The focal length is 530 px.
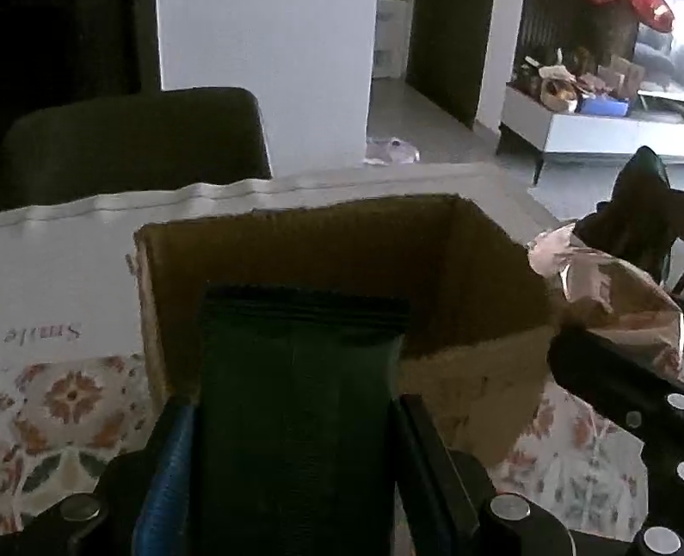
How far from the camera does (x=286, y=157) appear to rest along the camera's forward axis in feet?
5.02

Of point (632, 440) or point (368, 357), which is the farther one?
point (632, 440)

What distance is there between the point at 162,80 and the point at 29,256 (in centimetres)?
89.0

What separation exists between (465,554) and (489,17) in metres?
2.93

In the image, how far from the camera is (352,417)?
114 mm

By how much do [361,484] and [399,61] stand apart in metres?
3.70

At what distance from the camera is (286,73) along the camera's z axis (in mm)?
1368

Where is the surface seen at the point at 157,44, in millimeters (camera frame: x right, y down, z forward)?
(-457, -595, 1189)

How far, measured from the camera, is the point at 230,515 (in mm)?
101

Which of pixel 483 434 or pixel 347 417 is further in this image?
pixel 483 434

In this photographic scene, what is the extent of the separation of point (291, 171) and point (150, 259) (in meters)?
1.28

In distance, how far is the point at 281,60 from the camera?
1.34 m

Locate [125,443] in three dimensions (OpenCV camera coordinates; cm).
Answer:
(-15.8, 12.4, 35.4)

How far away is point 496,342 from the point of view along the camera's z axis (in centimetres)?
25.7

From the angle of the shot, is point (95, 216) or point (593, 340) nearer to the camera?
point (593, 340)

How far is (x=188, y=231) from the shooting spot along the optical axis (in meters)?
0.32

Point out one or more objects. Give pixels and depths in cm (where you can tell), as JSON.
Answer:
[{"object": "gold bag", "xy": [610, 284]}, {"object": "dark green snack packet", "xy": [296, 465], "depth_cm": 10.7}, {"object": "open cardboard box", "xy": [507, 379], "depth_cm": 27.9}]

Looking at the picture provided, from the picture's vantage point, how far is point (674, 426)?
105mm
